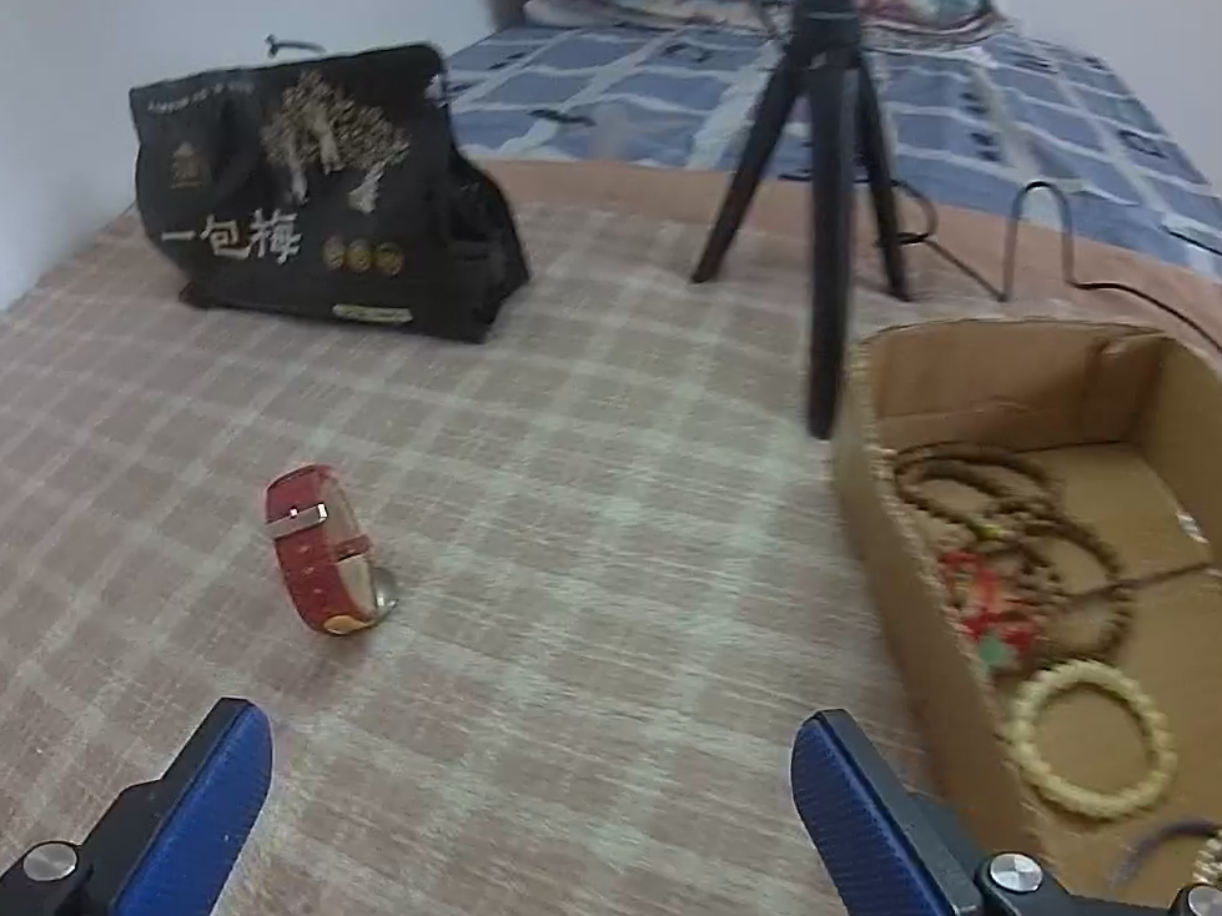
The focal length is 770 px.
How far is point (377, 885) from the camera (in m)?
0.198
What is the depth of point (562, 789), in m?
0.214
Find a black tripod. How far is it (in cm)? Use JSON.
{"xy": [826, 44], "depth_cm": 25.5}
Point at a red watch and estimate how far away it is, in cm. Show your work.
Pixel: (341, 590)
Opposite edges: (280, 478), (364, 629)
Apparent size = √((364 - 280)² + (629 - 478)²) = 173 px
Physical size ≈ 5.6 cm
Depth = focal length × physical size / apparent size = 770 × 5.6 / 173 = 24.9 cm
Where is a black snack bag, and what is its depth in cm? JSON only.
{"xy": [320, 185], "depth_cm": 36.8}
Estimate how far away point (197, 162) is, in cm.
39.1
